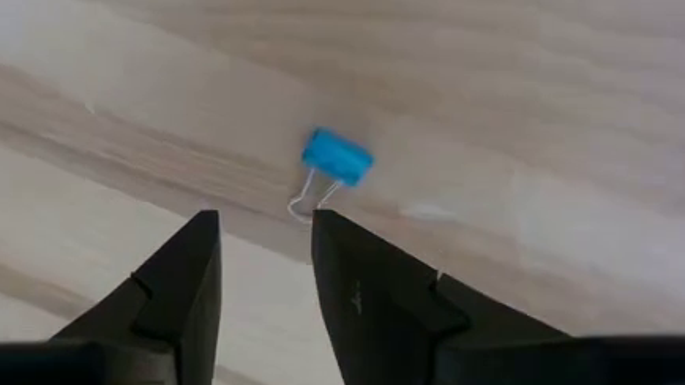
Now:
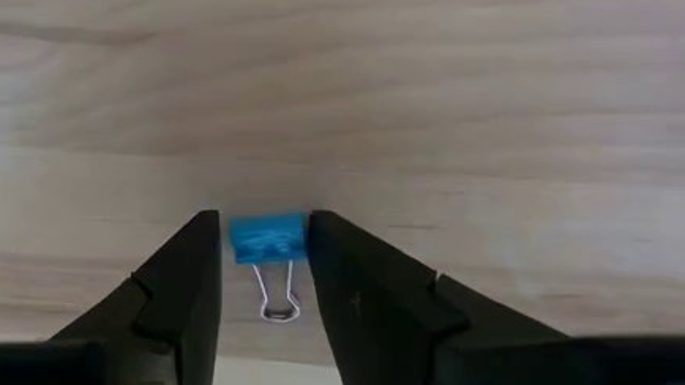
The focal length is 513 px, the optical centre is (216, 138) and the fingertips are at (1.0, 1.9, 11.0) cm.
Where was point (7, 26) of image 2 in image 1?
out of view
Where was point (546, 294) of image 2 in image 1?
[545, 273]
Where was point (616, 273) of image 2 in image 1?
[601, 271]
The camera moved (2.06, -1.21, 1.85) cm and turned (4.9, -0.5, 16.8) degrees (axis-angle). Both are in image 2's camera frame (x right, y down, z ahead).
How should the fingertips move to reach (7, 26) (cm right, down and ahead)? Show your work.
In image 1: out of view, so can't triangulate
Depth ≈ 9.6 cm
Right of the camera = (x − centre x) × depth ÷ focal length = (7 − 216) × 9.6 ÷ 513 = -3.9 cm
Down from the camera = (y − centre y) × depth ÷ focal length = (26 − 138) × 9.6 ÷ 513 = -2.1 cm
Offset = (right, down, depth) − fingertips = (-3.9, -2.1, 9.6) − (1.0, 1.9, 11.0) = (-4.9, -4.0, -1.4) cm
If I closed now, would that point be between the fingertips? no
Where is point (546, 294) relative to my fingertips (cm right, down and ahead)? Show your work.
In image 1: (545, 273)
Lens distortion: small
Corrected for the turn = (545, 273) rotated by (-4.9, 0.5, -16.8) degrees = (590, 216)
Disparity in y = 216 − 294 = -78 px
Pixels from centre = 216 − 138 = 78 px
Depth = (focal length × move down − pixels from centre × move ahead) ÷ disparity = (513 × (-1.21) − 78 × 1.85) ÷ (-78) = (-620.73 − 144.3) ÷ (-78) = -765.03 ÷ (-78) = 9.8 cm
Right of the camera = (x − centre x) × depth ÷ focal length = (546 − 216) × 9.8 ÷ 513 = 6.3 cm
Down from the camera = (y − centre y) × depth ÷ focal length = (294 − 138) × 9.8 ÷ 513 = 3.0 cm
Offset = (right, down, depth) − fingertips = (6.3, 3.0, 9.8) − (1.0, 1.9, 11.0) = (5.3, 1.1, -1.2) cm
If I closed now, would that point be between the fingertips? no
